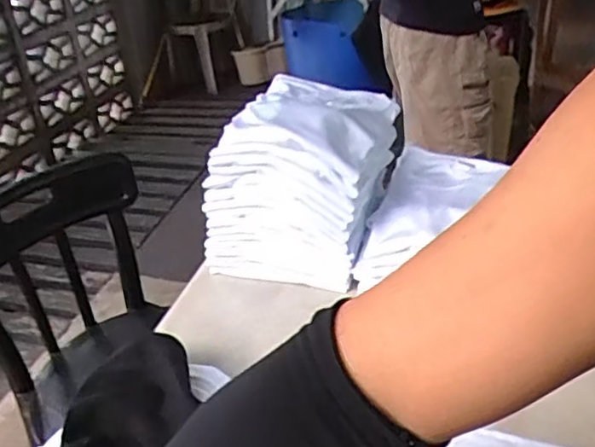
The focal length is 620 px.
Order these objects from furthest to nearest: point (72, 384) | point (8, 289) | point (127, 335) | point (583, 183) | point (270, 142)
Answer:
point (8, 289) > point (127, 335) > point (72, 384) > point (270, 142) > point (583, 183)

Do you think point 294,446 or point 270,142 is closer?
point 294,446

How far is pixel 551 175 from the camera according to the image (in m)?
0.247

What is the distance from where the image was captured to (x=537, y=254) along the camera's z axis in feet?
0.808

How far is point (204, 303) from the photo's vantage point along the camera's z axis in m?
0.843

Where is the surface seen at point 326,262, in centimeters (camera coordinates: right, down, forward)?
(3.9, 5.1, 82.3)

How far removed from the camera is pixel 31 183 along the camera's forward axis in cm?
116.0

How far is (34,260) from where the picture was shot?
95.28 inches

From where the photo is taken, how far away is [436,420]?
29.1 centimetres

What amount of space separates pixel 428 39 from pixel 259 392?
1.599 meters

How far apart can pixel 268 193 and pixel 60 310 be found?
1.718 metres

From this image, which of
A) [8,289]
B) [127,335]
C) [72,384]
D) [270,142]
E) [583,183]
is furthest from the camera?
[8,289]

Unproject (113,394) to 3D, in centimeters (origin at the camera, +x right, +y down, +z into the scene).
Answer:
(-18.7, 17.4, 63.7)

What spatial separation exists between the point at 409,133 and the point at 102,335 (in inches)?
43.90

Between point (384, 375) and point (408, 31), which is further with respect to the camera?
point (408, 31)

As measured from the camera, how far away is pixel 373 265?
31.25 inches

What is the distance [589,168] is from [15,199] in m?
1.075

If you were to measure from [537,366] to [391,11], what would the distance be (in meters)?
1.661

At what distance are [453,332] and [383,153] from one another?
656mm

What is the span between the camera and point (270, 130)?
759 mm

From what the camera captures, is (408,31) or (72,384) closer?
(72,384)

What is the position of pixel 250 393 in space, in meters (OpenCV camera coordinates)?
(-0.026, 0.093, 0.341)

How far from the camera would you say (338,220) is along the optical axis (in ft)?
2.581
